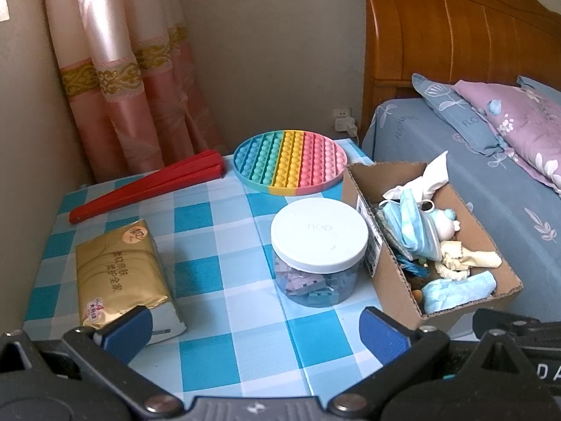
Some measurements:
Dragging both straight at the camera, does the gold tissue pack at (x=119, y=273) reach it after the rainbow pop toy at (x=277, y=162)?
No

Which wording, farther from or closer to, turns 'the rainbow pop toy at (x=277, y=162) is ___ the lens than the gold tissue pack at (x=119, y=273)' into an incorrect statement?
Closer to

If the gold tissue pack at (x=119, y=273) were nudged slightly to the right from the camera's view, would the gold tissue pack at (x=119, y=273) and the rainbow pop toy at (x=277, y=162) end up further apart or closer together?
Closer together

Which is horizontally closer to the image's right edge, the rainbow pop toy at (x=277, y=162) or the gold tissue pack at (x=119, y=273)?
The rainbow pop toy

